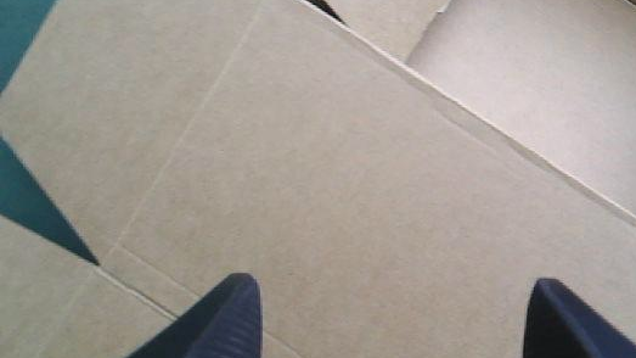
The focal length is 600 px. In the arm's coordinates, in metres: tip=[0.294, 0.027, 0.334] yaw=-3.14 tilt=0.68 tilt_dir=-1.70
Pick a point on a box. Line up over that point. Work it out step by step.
Box: pixel (209, 127)
Spot straight below the gripper: (345, 341)
Offset right in the picture ≈ -0.079 m
Offset up in the picture ≈ 0.108 m
Picture right, in the arm's axes = (cos(yaw), sin(yaw)) = (cos(-3.14), sin(-3.14)) = (-1.000, -0.002)
Picture up, in the arm's axes = (-sin(yaw), cos(yaw)) = (0.002, -1.000)
Move = offset right × picture right + offset up × picture up = -0.079 × (-1.000, -0.002) + 0.108 × (0.002, -1.000) = (0.079, -0.108) m
Goal = tip + move = (0.294, 0.027) + (0.079, -0.108) = (0.373, -0.081) m
Length of the move = √(0.079² + (-0.108)²) = 0.134 m
Lined up before the move (within 0.02 m)? 0.134 ≥ 0.02, so no
